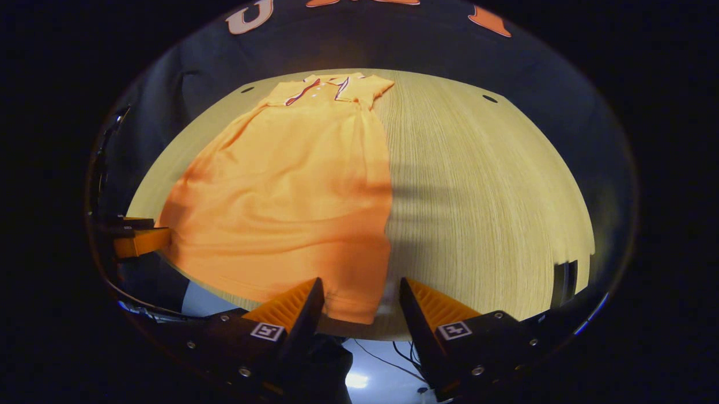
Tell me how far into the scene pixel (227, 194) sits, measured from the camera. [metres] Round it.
approx. 0.16 m

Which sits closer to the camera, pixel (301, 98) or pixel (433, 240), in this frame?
pixel (433, 240)

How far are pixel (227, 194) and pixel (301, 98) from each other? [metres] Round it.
approx. 0.26 m

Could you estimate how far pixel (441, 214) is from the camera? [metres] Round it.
approx. 0.16 m

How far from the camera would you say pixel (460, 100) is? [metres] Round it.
approx. 0.33 m

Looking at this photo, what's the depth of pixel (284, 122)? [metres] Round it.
approx. 0.24 m

